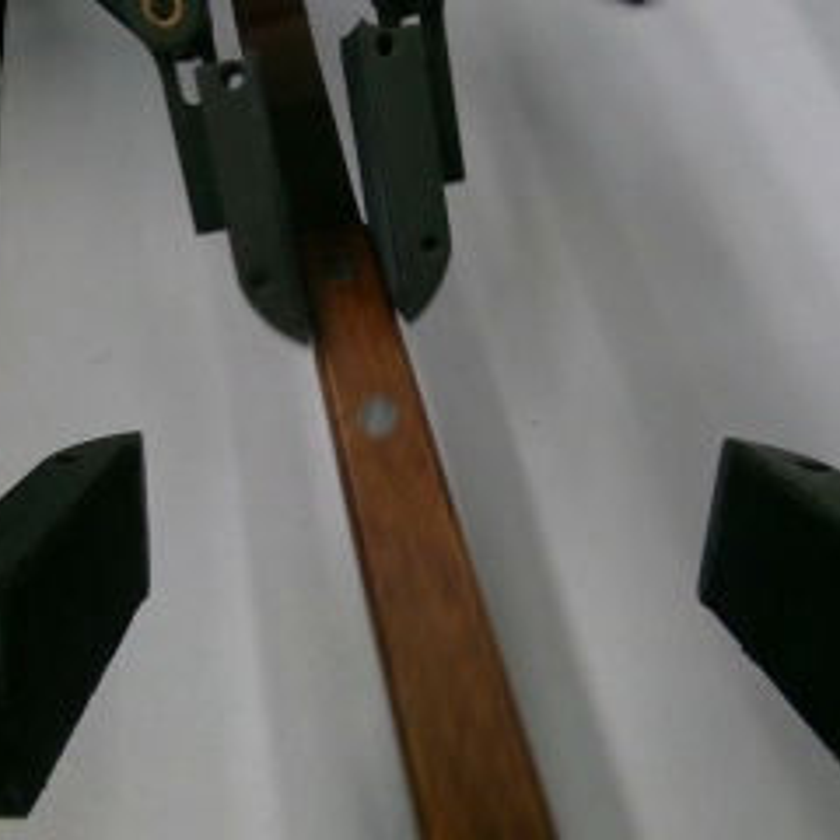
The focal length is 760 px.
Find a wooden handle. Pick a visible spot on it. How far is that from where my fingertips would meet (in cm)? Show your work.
Where the fingertips would meet: pixel (409, 464), depth ~ 11.2 cm
Wooden handle: pixel (467, 754), depth ~ 8.7 cm
Ahead = object depth - fingertip depth = 8.7 - 11.2 = -2.5 cm
Right of the fingertips ~ 0.5 cm
Down from the fingertips ~ 3.2 cm
Straight-line distance = sqrt(ahead**2 + right**2 + down**2) = sqrt((-2.5)**2 + 0.5**2 + 3.2**2) = 4.1 cm
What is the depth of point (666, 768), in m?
0.144
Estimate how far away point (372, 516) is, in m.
0.101
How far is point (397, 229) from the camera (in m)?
0.110
